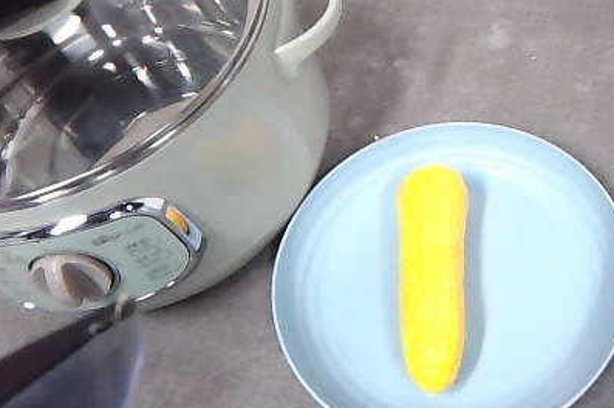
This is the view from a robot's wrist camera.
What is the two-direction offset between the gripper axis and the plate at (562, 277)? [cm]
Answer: 9.8 centimetres to the right, 11.9 centimetres down
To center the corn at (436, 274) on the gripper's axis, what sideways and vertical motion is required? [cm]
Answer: 2.7 centimetres to the right, 10.8 centimetres down
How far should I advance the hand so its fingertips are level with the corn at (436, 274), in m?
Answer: Around 0.212 metres
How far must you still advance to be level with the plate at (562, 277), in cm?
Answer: Around 23.0 centimetres
